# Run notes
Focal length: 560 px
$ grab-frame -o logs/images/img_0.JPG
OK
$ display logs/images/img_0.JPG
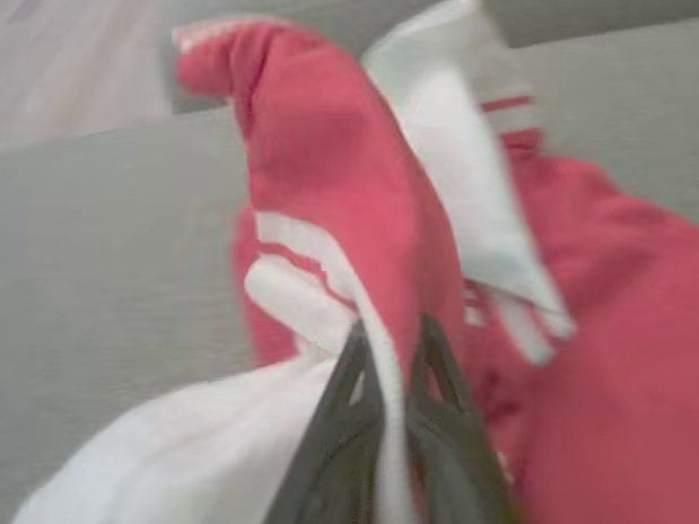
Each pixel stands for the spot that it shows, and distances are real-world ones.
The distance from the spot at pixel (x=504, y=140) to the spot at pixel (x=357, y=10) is 29.5 centimetres.
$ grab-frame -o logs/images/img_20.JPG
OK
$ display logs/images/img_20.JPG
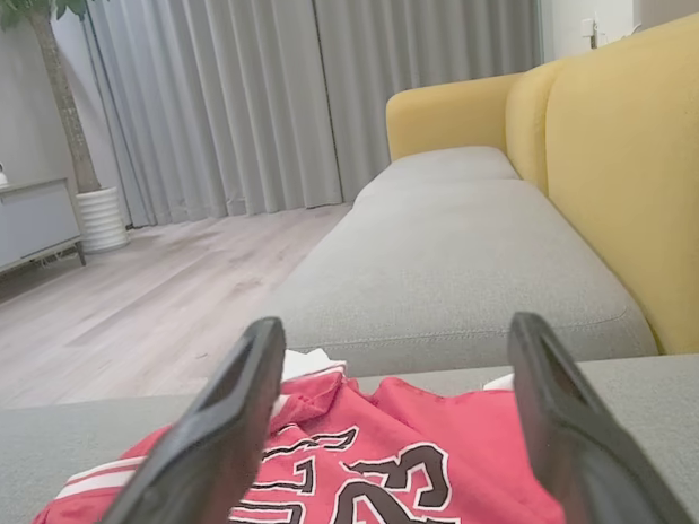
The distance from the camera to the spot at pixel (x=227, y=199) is 417.5 centimetres.
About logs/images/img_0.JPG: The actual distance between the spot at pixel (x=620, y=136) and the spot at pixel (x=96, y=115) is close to 115.1 centimetres.
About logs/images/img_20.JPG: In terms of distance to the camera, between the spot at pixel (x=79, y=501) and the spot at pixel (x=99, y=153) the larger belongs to the spot at pixel (x=99, y=153).
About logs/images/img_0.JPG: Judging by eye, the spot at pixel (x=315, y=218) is 12.3 centimetres from the camera.
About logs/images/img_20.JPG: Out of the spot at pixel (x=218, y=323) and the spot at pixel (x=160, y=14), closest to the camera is the spot at pixel (x=218, y=323).
